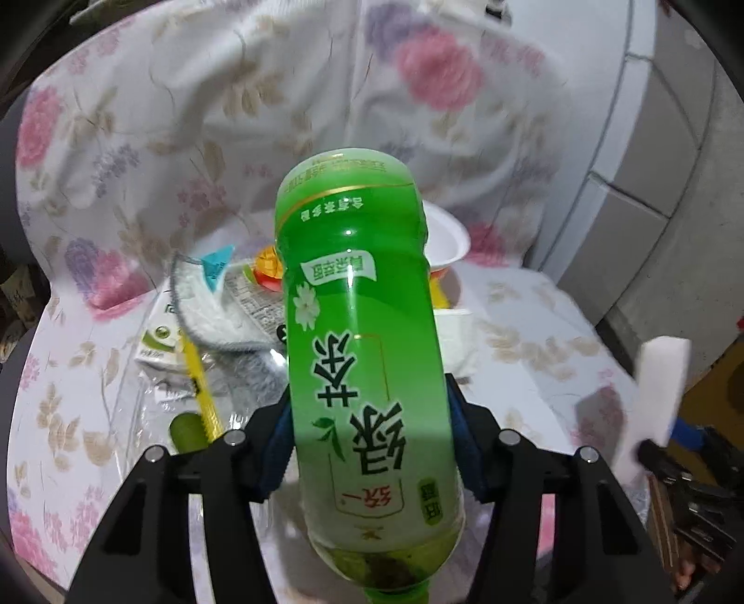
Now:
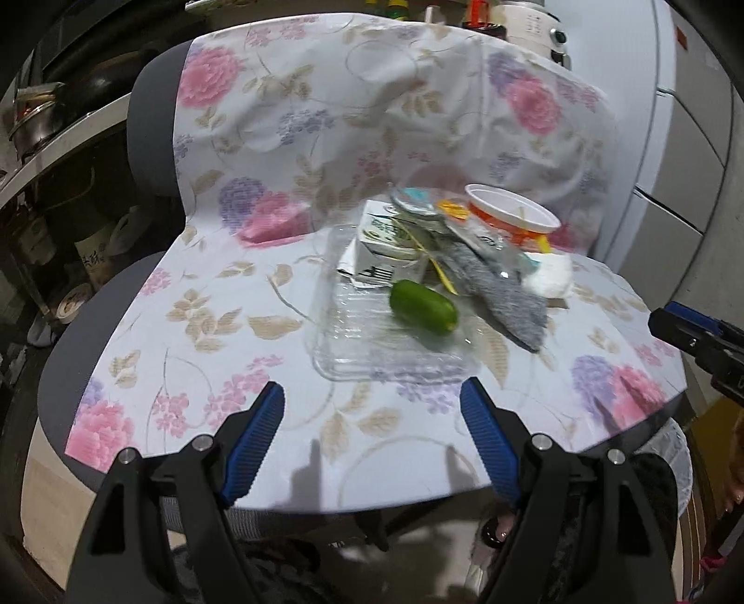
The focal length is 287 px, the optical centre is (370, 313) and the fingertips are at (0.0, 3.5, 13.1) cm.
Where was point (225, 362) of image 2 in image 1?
[72, 486]
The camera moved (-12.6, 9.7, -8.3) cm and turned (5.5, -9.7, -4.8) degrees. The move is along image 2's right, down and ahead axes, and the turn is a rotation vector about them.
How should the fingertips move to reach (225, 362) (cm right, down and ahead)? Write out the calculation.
Match in image 1: (72, 486)
Lens distortion: too large to triangulate
Depth: about 21.2 cm
Right of the camera: about -12.0 cm
Down from the camera: about 4.0 cm
From the fingertips = (right, down, depth) - fingertips = (-12.0, 4.0, 21.2) - (0.0, 3.5, 13.1) = (-12.0, 0.5, 8.1) cm
Would the fingertips close on that exact spot? no
